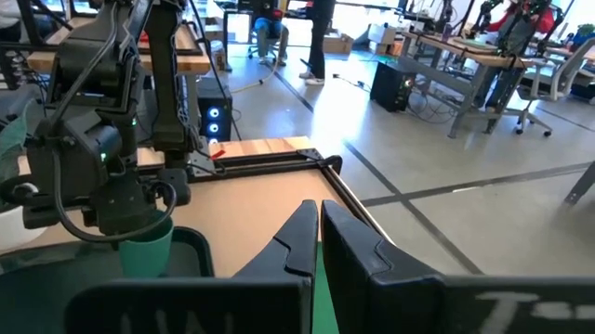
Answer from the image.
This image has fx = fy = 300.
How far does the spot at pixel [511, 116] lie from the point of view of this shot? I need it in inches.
159.8
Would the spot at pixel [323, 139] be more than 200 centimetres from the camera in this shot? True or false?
True
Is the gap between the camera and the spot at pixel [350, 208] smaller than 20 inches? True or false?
False
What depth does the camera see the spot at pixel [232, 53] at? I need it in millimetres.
4768
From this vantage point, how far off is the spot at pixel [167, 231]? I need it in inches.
17.4
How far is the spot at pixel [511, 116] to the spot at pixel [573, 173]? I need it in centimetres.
133.7
